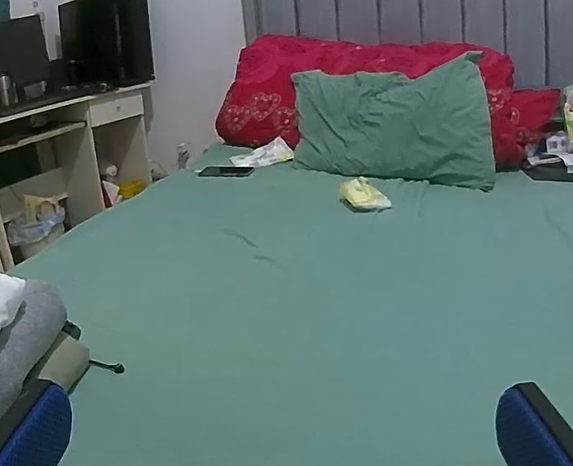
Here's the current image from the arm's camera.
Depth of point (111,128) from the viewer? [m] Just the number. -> 2.22
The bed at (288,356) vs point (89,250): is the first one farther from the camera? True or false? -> false
